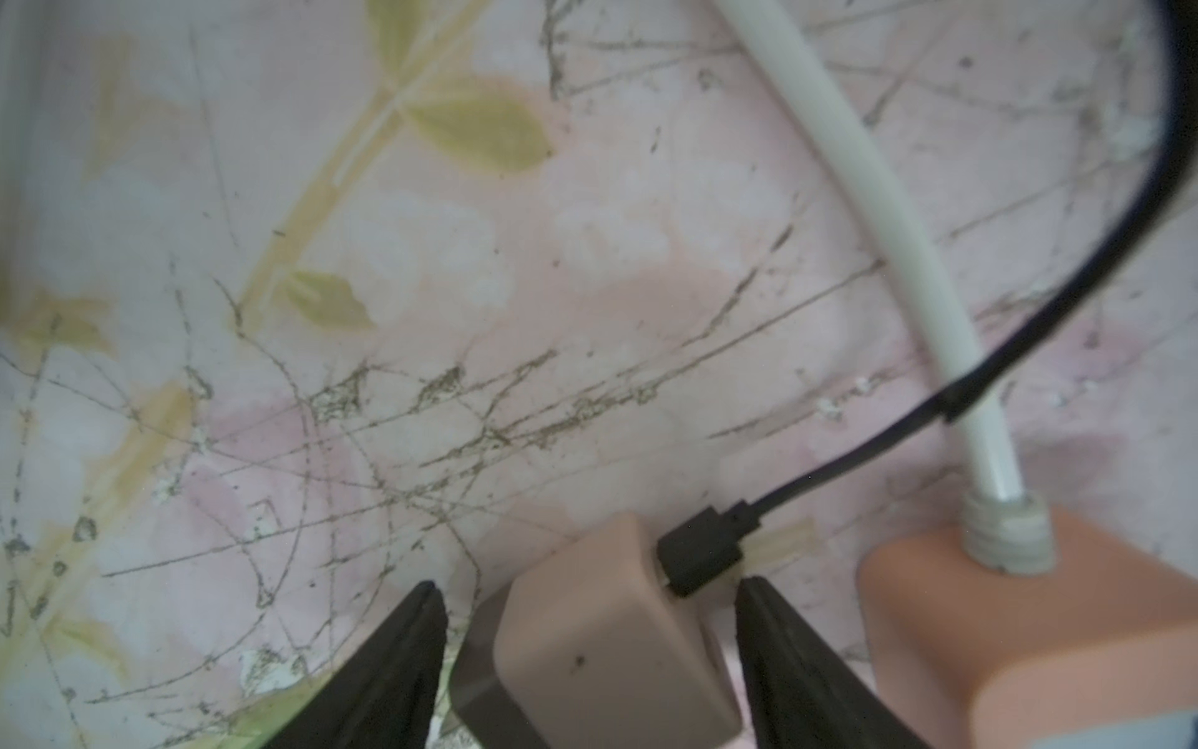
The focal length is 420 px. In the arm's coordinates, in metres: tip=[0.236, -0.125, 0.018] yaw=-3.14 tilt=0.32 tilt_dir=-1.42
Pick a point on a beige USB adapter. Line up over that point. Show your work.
Beige USB adapter: pixel (603, 649)
Going straight down, the gripper lands at: (591, 602)
Offset right in the image ≈ 0.003 m
Offset up in the image ≈ 0.004 m
Image right, in the arm's axes = (cos(yaw), sin(yaw)) = (cos(-3.14), sin(-3.14)) = (-1.000, -0.002)
Image up, in the arm's axes = (-sin(yaw), cos(yaw)) = (0.002, -1.000)
Move = offset right · image right + offset up · image up = 0.003 · (-1.000, -0.002) + 0.004 · (0.002, -1.000) = (-0.003, -0.004) m
New position = tip + move = (0.236, -0.125) + (-0.003, -0.004) = (0.233, -0.129) m
Distance to move = √((-0.003)² + (-0.004)²) = 0.005 m
Already lined up (within 0.02 m)? 0.005 < 0.02, so yes
